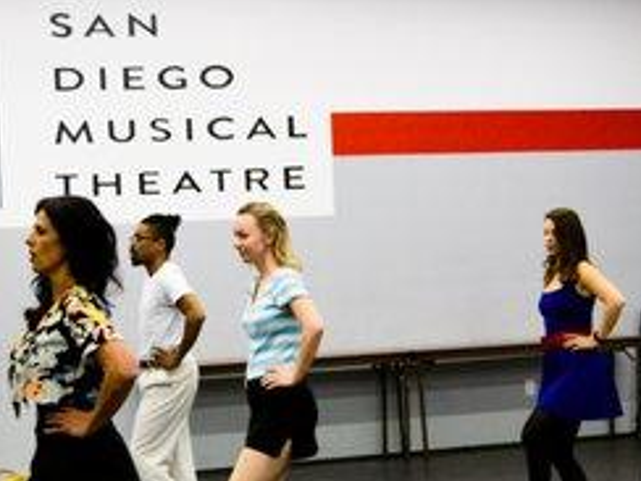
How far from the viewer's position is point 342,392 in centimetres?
1129

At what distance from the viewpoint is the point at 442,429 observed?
451 inches

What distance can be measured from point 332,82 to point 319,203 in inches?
32.7

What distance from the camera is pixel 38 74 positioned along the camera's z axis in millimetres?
10770

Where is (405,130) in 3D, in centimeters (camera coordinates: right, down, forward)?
(59, -76, 1149)

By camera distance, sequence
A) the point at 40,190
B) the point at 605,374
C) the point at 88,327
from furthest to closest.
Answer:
1. the point at 40,190
2. the point at 605,374
3. the point at 88,327

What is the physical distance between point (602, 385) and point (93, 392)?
3333mm

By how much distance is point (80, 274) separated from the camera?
4318 millimetres

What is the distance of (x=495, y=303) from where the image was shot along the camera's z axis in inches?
458

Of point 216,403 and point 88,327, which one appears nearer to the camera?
point 88,327

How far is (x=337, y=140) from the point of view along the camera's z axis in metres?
11.3

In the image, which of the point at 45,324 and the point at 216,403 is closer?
the point at 45,324

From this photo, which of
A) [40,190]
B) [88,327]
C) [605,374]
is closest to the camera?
[88,327]

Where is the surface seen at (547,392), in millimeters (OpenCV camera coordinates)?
(967, 649, 7034)

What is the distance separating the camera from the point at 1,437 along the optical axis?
34.8ft

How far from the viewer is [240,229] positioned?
6.12 meters

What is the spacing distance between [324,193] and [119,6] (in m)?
1.83

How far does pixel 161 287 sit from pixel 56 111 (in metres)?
4.00

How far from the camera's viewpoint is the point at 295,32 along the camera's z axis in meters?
11.3

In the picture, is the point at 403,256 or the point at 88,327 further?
the point at 403,256

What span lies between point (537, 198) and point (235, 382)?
2.54 m

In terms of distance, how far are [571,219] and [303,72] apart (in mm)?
4669

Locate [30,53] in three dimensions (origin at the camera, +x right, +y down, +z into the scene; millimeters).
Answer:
(-1850, -1190, 10760)
